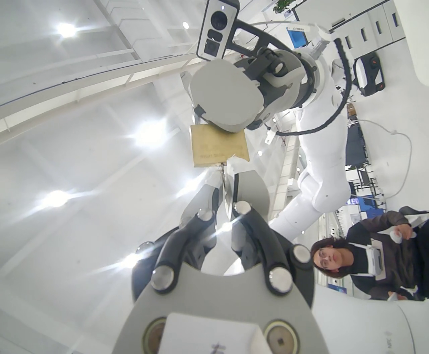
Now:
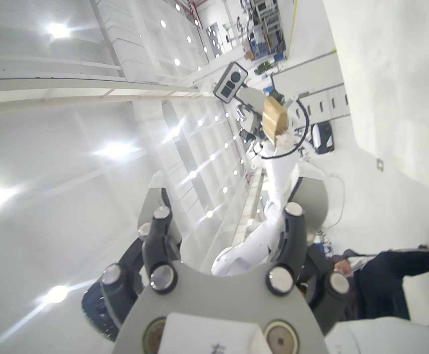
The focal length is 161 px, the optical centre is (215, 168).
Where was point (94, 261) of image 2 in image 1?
[153, 233]
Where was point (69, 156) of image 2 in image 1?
[111, 148]
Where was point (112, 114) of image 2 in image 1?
[137, 100]
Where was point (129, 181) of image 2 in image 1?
[167, 161]
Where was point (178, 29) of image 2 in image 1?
out of view
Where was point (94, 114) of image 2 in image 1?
[121, 104]
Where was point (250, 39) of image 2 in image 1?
out of view
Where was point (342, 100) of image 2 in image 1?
[389, 21]
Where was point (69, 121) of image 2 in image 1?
[102, 116]
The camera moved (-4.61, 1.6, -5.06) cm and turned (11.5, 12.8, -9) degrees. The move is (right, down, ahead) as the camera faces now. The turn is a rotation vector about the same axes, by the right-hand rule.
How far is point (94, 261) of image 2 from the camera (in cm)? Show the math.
Match in image 1: (153, 233)
Lens distortion: too large to triangulate
Depth ~ 217.8 cm
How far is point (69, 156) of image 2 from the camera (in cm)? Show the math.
Match in image 1: (111, 148)
Lens distortion: too large to triangulate
Depth ~ 215.0 cm
